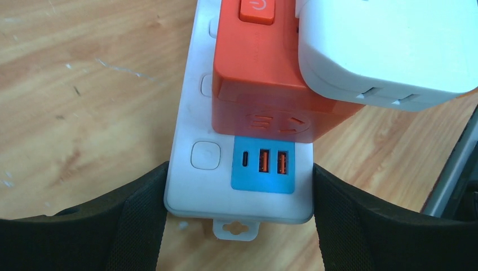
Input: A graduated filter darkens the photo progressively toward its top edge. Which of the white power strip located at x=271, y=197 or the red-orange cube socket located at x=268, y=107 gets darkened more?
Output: the red-orange cube socket
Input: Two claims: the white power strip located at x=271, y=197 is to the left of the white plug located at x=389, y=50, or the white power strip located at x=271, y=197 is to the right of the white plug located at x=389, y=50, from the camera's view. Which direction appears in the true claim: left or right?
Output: left
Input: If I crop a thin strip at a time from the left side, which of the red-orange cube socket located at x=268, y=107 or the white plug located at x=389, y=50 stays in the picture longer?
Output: the white plug
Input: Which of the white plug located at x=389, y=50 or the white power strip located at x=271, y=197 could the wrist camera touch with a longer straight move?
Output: the white power strip
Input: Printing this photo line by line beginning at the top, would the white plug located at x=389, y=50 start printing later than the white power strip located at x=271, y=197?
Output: no
